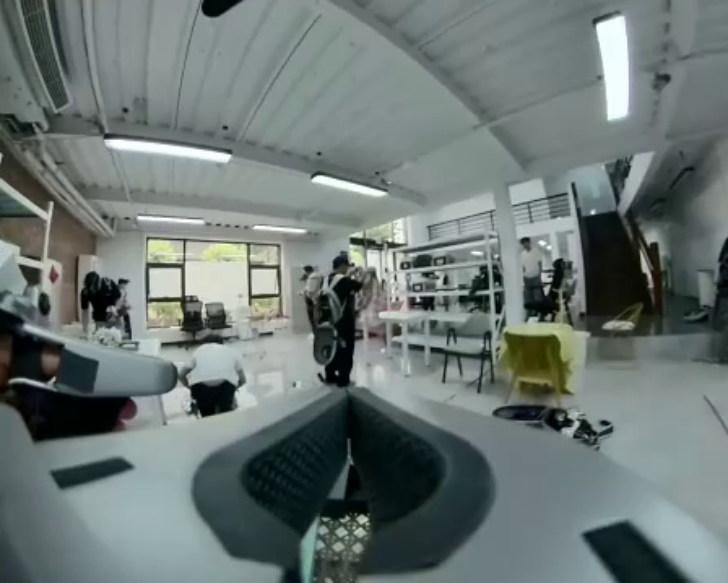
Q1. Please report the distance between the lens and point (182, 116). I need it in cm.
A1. 163.7 cm

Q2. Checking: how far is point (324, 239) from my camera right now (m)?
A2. 5.734 m

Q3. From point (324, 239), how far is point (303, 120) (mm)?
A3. 3710 mm

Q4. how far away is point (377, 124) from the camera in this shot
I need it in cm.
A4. 222.4 cm

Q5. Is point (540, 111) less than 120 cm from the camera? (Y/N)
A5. N

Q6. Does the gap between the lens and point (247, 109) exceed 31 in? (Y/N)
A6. Y

